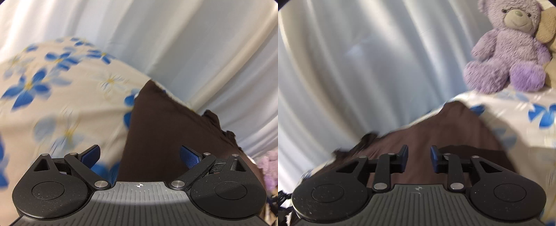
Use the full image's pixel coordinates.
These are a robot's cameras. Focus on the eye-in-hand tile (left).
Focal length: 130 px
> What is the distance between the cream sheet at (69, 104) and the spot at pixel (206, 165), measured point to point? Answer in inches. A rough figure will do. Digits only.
9
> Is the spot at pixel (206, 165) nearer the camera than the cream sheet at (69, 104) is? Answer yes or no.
yes
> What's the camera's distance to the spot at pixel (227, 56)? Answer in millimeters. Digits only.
359
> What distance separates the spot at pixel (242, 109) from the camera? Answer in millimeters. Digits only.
458
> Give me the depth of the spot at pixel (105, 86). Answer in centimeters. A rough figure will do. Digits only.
28
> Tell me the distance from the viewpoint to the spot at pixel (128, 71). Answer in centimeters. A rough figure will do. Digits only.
37
